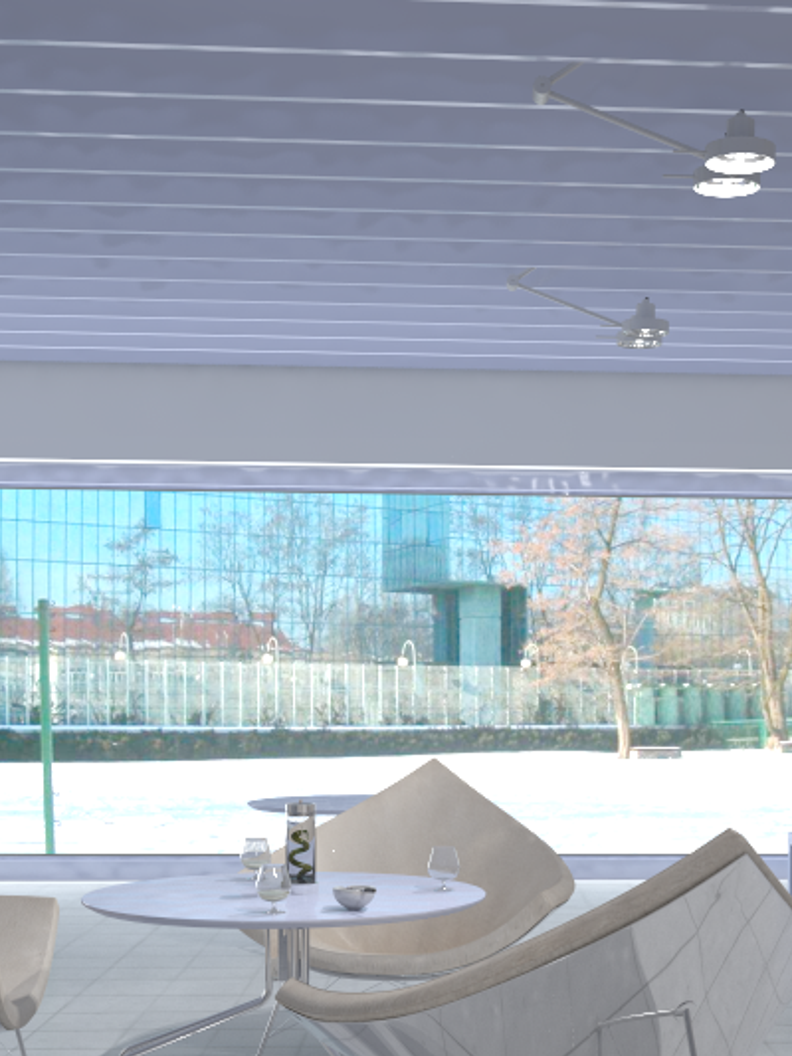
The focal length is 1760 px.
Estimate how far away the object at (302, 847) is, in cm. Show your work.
Edges: (300, 798), (300, 884)
Physical size ≈ 18.0 cm
Apparent size = 884 - 798 = 86 px
Depth = focal length × physical size / apparent size = 1760 × 18.0 / 86 = 368.4 cm
